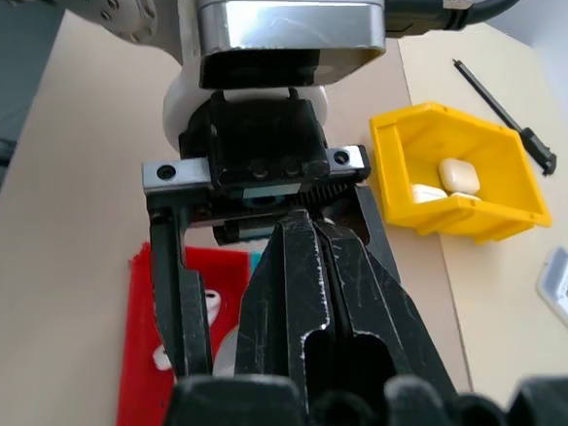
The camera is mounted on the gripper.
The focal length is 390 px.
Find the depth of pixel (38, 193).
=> 25.4 cm
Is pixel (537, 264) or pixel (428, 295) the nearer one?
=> Pixel (428, 295)
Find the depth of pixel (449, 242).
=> 41.2 cm
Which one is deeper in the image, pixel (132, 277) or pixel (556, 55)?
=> Pixel (556, 55)
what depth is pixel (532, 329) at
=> 41.7 cm
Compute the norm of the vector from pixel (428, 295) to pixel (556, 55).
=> 65.2 cm
